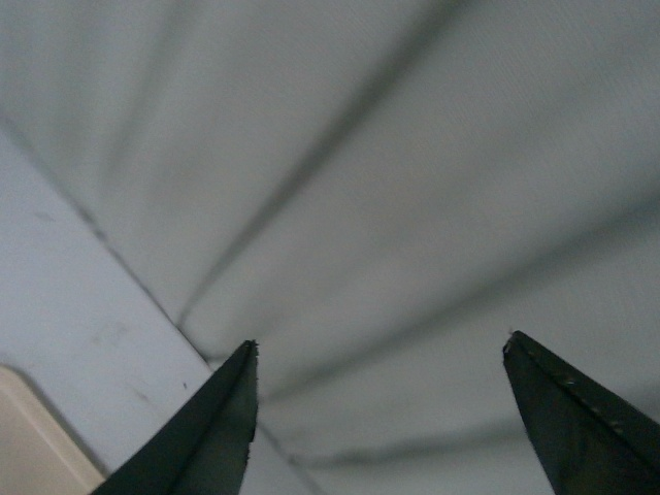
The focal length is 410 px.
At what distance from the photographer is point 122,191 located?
1.199 feet

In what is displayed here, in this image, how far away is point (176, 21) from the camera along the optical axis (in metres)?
0.23

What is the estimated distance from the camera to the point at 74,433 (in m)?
0.30

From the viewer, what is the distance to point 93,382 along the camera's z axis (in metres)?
0.33

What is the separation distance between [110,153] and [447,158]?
287mm

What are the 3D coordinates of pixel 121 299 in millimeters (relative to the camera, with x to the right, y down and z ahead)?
(-196, 44, 382)

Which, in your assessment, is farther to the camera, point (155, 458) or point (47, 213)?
point (47, 213)

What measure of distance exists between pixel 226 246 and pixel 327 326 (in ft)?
0.34

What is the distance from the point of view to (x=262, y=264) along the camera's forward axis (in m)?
0.30

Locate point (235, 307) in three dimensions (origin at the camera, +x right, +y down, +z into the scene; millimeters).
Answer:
(-80, 47, 347)

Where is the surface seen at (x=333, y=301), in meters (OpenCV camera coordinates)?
(0.002, 0.032, 0.269)

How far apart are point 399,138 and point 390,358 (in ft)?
0.45

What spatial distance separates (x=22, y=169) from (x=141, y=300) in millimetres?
167

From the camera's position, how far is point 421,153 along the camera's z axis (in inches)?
7.77

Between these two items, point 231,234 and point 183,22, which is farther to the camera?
point 231,234

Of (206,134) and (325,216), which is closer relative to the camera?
(325,216)

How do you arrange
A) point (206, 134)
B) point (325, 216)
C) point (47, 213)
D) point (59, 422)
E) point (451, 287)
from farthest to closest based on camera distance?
point (47, 213)
point (59, 422)
point (206, 134)
point (325, 216)
point (451, 287)

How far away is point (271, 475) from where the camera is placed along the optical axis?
0.39 m

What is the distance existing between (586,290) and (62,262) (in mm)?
399

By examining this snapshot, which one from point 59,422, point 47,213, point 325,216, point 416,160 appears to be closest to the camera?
point 416,160

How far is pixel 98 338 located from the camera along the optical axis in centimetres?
35.1

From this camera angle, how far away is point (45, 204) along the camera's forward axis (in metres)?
0.38

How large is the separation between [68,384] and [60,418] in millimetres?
25
